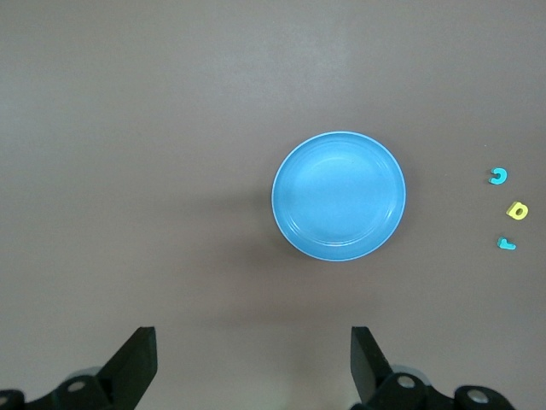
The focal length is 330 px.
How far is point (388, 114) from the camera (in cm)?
47.9
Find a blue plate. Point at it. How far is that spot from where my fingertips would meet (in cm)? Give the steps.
Where the fingertips would meet: at (254, 333), depth ≈ 16.4 cm
Blue plate: at (338, 196), depth ≈ 50.8 cm
Ahead = object depth - fingertip depth = 50.8 - 16.4 = 34.4 cm
Right of the fingertips ≈ 10.6 cm
Down from the fingertips ≈ -8.2 cm
Total distance = √(ahead² + right² + down²) = √(34.4² + 10.6² + (-8.2)²) = 36.9 cm
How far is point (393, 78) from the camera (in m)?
0.466
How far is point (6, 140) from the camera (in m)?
0.507
